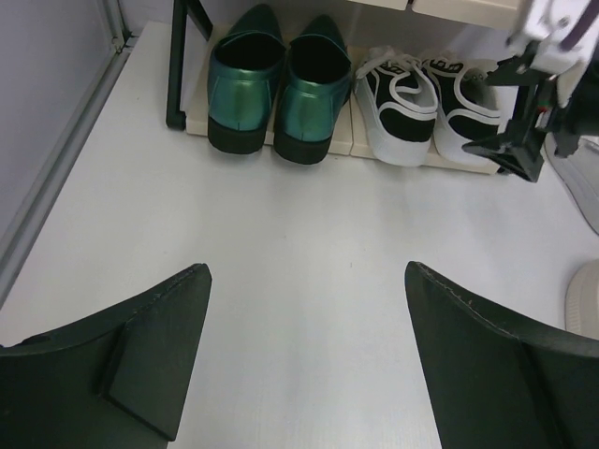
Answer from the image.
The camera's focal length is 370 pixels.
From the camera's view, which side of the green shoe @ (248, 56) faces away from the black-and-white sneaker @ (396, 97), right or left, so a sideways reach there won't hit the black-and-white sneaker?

left

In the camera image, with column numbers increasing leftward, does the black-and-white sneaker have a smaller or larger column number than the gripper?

smaller

